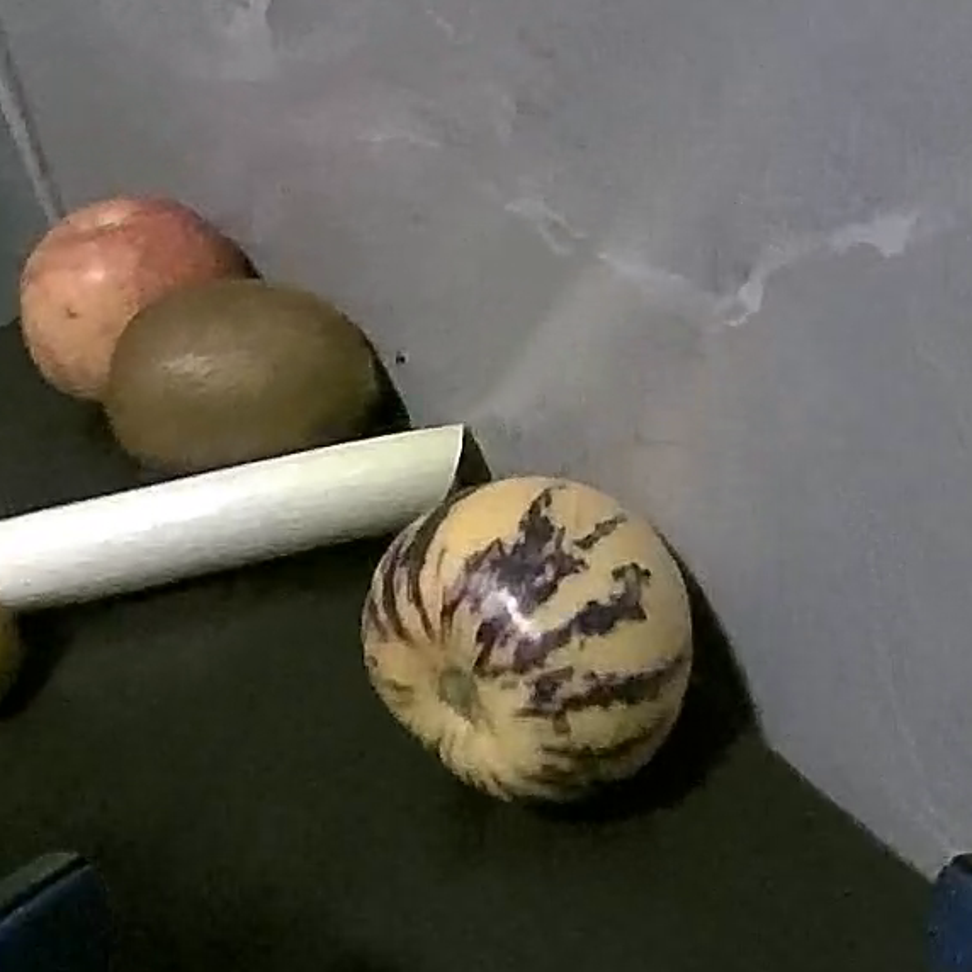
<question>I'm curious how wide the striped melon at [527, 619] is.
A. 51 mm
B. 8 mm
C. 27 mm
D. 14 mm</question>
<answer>A.</answer>
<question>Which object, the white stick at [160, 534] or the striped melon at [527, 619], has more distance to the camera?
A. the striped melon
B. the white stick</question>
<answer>B.</answer>
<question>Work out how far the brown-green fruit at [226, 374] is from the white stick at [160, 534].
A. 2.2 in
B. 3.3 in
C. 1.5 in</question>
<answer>C.</answer>
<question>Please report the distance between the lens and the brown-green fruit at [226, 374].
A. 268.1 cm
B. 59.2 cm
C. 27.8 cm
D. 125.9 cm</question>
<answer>C.</answer>
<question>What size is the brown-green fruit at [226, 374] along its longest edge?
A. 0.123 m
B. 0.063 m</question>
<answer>B.</answer>
